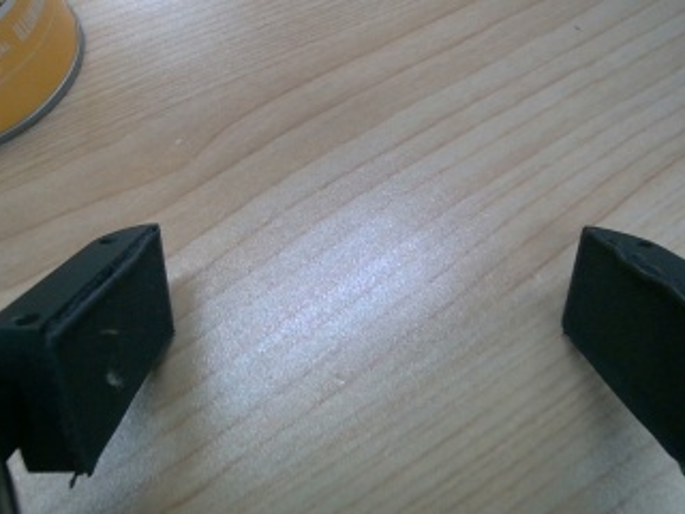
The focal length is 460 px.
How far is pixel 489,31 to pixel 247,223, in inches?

3.6

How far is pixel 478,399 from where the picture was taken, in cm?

9.3

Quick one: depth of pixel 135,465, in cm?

8.6

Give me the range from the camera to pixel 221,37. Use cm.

13.1

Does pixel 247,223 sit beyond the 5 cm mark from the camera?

yes

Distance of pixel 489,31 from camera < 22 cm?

yes

